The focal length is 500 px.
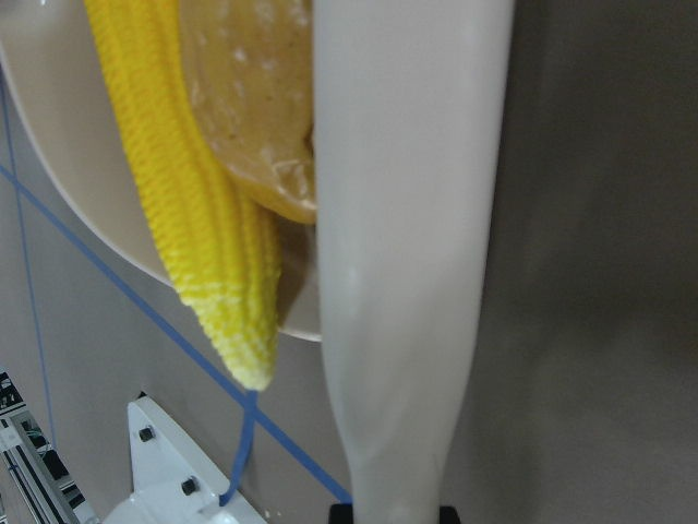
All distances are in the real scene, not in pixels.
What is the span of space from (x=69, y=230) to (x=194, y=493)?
253mm

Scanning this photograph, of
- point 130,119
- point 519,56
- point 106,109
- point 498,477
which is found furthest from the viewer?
point 106,109

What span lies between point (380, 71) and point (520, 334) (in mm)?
102

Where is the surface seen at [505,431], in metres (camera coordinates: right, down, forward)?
(0.056, 0.062, 0.181)

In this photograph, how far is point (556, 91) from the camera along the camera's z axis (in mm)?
140

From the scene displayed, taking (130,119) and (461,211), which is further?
(130,119)

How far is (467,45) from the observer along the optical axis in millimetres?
107

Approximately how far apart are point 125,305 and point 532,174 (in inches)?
13.45

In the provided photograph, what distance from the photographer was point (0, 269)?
0.664 m

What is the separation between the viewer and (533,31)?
5.52 inches

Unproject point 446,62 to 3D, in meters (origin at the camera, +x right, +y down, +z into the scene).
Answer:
(0.020, -0.042, 0.106)

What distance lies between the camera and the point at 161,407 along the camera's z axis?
0.398 metres

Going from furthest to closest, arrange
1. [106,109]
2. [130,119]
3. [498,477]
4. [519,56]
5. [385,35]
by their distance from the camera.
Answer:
[106,109]
[498,477]
[130,119]
[519,56]
[385,35]

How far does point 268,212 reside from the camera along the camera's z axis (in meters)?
0.170

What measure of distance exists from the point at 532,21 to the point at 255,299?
0.387 feet

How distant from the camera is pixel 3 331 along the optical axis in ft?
2.484

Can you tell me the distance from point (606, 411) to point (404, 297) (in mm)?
85

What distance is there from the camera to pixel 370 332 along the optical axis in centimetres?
11.9

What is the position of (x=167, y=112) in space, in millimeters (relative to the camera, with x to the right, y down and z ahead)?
(-58, -46, 159)

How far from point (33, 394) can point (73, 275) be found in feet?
1.235

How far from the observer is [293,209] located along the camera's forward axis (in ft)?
0.482

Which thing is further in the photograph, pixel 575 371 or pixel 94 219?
pixel 94 219

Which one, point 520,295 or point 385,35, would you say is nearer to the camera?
point 385,35
